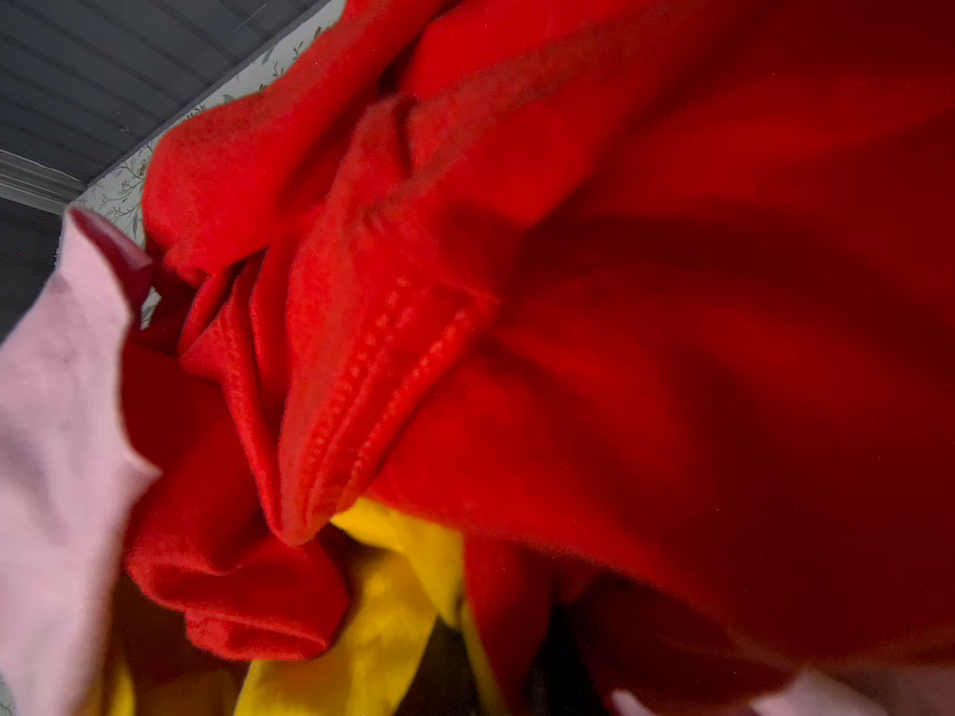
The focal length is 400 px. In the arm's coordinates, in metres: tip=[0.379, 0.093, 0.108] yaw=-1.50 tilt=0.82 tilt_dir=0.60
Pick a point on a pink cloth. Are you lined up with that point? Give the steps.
Pink cloth: at (52, 475)
Spot straight below the gripper: (498, 578)
Error right in the image ≈ -0.105 m
Error up in the image ≈ 0.021 m
Image right, in the arm's axes = (cos(yaw), sin(yaw)) = (cos(-1.50), sin(-1.50)) = (0.071, -0.997)
Image up, in the arm's axes = (-sin(yaw), cos(yaw)) = (0.997, 0.071)
Move = error right × image right + error up × image up = -0.105 × (0.071, -0.997) + 0.021 × (0.997, 0.071) = (0.013, 0.106) m
New position = tip + move = (0.379, 0.093) + (0.013, 0.106) = (0.392, 0.199) m
Length of the move = √(0.013² + 0.106²) = 0.107 m
Lined up (within 0.02 m)? 0.107 ≥ 0.02, so no
